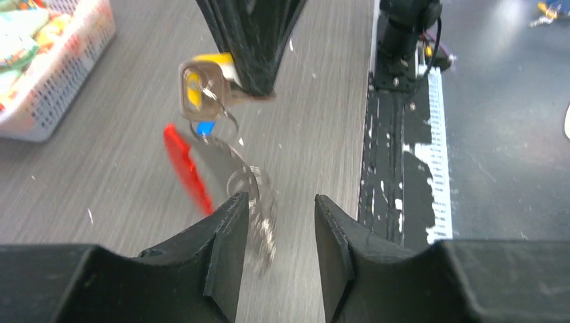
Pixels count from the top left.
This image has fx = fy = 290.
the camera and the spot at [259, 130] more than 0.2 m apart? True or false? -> true
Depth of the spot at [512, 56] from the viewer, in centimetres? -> 54.2 cm
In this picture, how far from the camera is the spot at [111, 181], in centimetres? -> 43.6 cm
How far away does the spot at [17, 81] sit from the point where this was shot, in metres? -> 0.406 m
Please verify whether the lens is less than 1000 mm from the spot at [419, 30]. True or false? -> true
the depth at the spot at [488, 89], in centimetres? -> 50.6 cm
